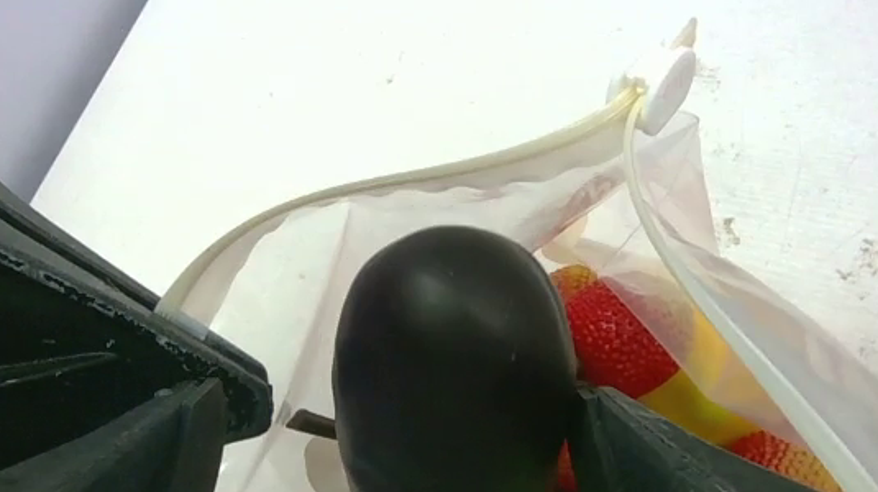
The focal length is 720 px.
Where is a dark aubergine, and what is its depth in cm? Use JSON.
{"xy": [455, 343], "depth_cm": 13.1}
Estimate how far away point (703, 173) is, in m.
0.356
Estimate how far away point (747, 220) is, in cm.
34.1
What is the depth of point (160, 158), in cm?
53.8
